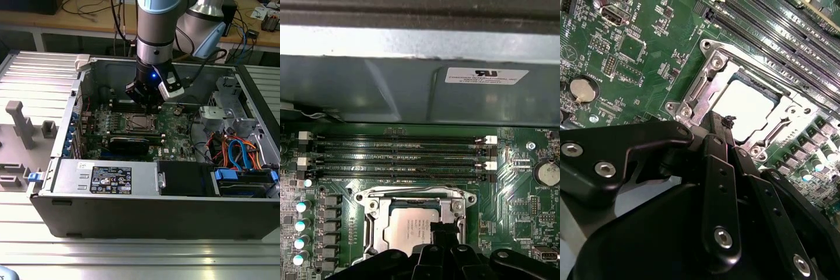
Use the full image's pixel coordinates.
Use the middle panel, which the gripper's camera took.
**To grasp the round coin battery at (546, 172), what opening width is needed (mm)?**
Close to 23mm.

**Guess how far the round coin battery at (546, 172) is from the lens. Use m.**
The camera is 0.194m from the round coin battery at (546, 172).

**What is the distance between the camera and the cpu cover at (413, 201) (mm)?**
It's about 191mm away.

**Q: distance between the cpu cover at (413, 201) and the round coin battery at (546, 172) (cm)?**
roughly 11.5cm

